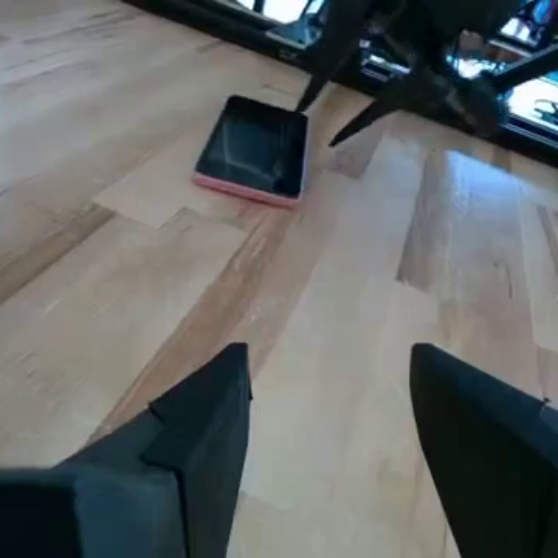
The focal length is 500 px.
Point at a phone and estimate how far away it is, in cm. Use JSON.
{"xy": [251, 160], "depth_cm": 36.1}
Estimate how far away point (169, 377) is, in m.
0.21
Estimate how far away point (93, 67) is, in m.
0.43
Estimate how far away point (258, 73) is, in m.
0.53
